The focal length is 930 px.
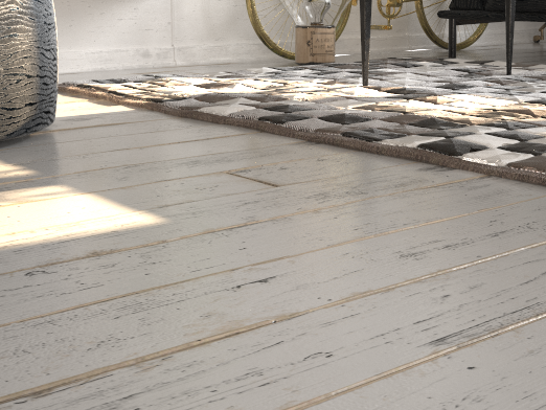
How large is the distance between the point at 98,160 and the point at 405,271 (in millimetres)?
836

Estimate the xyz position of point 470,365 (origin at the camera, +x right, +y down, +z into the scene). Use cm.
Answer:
(17, 14, 81)

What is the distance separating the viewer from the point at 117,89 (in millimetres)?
2737

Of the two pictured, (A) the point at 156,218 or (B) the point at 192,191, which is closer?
(A) the point at 156,218

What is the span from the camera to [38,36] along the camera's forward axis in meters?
1.91

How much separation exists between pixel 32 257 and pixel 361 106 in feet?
4.45

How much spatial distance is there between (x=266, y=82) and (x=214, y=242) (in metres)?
1.77

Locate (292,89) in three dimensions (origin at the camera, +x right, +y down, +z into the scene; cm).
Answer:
(6, -34, 270)

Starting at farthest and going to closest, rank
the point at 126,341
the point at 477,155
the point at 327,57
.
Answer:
1. the point at 327,57
2. the point at 477,155
3. the point at 126,341

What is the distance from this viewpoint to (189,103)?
245cm

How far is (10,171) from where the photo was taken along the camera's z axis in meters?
1.65

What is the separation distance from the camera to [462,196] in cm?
144

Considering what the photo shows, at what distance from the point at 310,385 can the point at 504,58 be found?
3563 millimetres

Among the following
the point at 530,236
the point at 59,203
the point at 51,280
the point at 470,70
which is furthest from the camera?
the point at 470,70

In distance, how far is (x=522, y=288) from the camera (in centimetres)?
101

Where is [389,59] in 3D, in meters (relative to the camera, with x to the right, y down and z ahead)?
(0.48, -0.60, 3.79)

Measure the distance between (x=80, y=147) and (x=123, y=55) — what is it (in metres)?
1.86

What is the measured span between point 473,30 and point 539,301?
12.8 feet

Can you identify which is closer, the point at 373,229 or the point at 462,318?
the point at 462,318

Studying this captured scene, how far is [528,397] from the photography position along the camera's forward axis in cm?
75

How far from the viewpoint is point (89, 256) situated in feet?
3.76

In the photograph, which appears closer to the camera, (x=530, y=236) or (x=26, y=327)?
(x=26, y=327)

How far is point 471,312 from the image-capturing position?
0.94 meters
